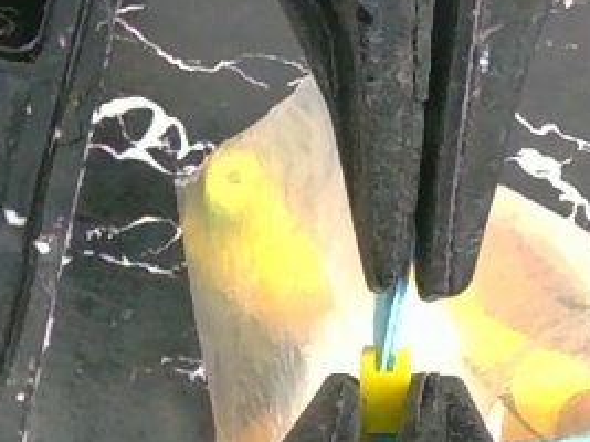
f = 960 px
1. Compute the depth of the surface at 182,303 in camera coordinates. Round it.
Depth: 37 centimeters.
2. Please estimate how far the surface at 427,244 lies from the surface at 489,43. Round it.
Looks like 3 centimeters.
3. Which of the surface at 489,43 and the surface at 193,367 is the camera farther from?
The surface at 193,367, I'd say.
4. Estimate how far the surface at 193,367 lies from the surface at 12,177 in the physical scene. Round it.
Looks like 10 centimeters.
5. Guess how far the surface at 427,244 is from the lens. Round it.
The surface at 427,244 sits about 13 centimeters away.
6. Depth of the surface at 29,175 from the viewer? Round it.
Close to 37 centimeters.
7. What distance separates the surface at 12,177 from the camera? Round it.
It's 37 centimeters away.
